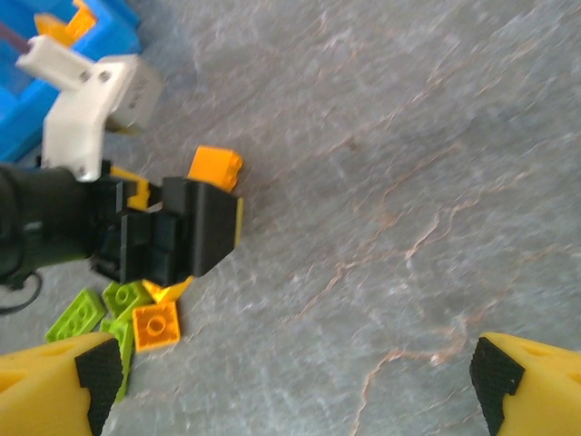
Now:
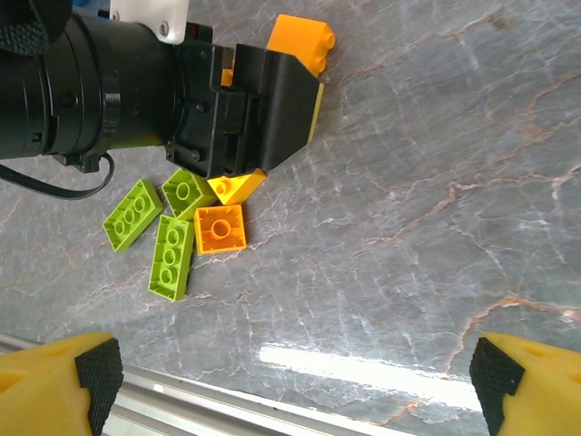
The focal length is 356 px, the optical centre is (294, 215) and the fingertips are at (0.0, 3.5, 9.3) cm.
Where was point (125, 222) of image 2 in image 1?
[67, 332]
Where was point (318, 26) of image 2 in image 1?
[227, 154]
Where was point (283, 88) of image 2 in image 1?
[204, 208]
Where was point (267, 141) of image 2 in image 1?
[195, 252]
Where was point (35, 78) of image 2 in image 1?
out of view
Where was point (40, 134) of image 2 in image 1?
out of view
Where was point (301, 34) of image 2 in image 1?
[215, 160]
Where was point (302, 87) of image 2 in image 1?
[222, 205]
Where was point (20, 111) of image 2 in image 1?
out of view
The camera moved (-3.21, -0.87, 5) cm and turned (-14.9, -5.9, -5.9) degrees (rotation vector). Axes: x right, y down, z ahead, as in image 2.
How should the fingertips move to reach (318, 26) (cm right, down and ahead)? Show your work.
Same point in image 1: (227, 154)
Lens distortion: small
Corrected for the turn = (227, 154) rotated by (14.9, 5.9, 5.9) degrees = (272, 48)
Disparity in x = 272 − 318 = -46 px
Pixels from centre = 272 − 294 = -22 px
Depth = (focal length × move right − pixels from centre × move ahead) / disparity = (356 × (-3.21) − (-22) × 5) / (-46) = (-1142.76 − (-110)) / (-46) = -1032.76 / (-46) = 22.5 cm
Right of the camera = (x − centre x) × depth / focal length = (318 − 294) × 22.5 / 356 = 1.5 cm
Down from the camera = (y − centre y) × depth / focal length = (26 − 215) × 22.5 / 356 = -11.9 cm
Offset = (right, down, depth) − fingertips = (1.5, -11.9, 22.5) − (0.0, 3.5, 9.3) = (1.5, -15.4, 13.2) cm
Between the fingers? no
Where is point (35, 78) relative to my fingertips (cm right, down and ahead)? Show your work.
Same point in image 1: out of view, so can't triangulate
Depth by eye ≈ 11.8 cm
Right of the camera = (x − centre x) × depth / focal length = (35 − 294) × 11.8 / 356 = -8.6 cm
Down from the camera = (y − centre y) × depth / focal length = (78 − 215) × 11.8 / 356 = -4.5 cm
Offset = (right, down, depth) − fingertips = (-8.6, -4.5, 11.8) − (0.0, 3.5, 9.3) = (-8.6, -8.0, 2.5) cm
Between the fingers? no
